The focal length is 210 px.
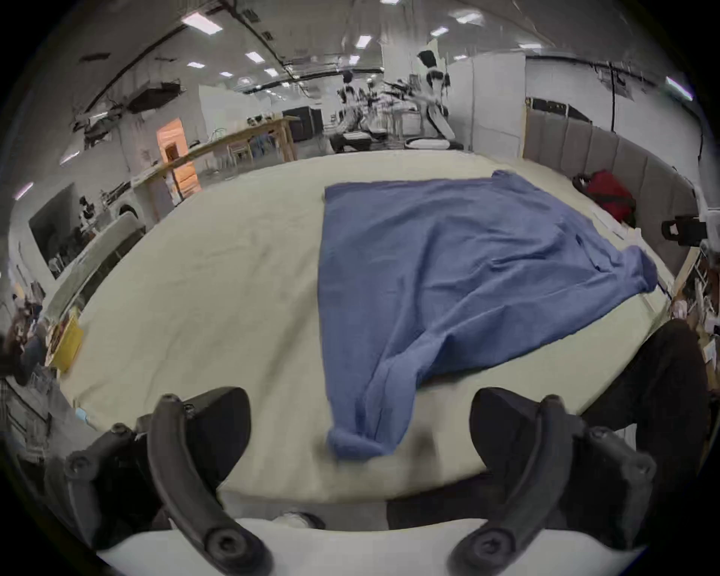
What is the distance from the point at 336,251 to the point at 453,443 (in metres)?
0.242

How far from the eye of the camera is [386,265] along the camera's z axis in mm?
243

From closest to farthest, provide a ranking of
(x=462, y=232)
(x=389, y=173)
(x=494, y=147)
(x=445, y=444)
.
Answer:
1. (x=445, y=444)
2. (x=462, y=232)
3. (x=389, y=173)
4. (x=494, y=147)

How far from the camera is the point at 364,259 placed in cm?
25.3

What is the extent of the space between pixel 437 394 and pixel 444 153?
3.414 ft

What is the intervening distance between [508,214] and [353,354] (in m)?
0.382

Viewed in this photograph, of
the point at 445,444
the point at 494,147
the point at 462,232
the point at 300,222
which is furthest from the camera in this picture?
the point at 494,147

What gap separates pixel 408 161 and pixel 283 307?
70.1cm

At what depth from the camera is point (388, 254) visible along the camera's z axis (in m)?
0.256

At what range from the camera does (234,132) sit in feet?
4.074

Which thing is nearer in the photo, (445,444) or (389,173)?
(445,444)

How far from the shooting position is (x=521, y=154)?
907mm

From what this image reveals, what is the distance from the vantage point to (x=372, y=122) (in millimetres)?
3774

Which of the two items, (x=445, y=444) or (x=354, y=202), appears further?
(x=354, y=202)

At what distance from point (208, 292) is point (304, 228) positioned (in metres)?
0.179

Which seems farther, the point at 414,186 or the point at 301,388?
the point at 414,186

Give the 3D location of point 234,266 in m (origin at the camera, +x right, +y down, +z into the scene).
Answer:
(-0.187, -0.033, 0.280)

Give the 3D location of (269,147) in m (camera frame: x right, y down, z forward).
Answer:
(-2.803, -4.350, 5.221)

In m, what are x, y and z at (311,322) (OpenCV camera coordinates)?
(-0.046, 0.032, 0.196)

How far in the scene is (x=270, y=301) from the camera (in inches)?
8.70

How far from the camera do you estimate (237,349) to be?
0.586 ft

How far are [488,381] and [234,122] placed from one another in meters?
2.293

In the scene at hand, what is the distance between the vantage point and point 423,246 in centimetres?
25.7
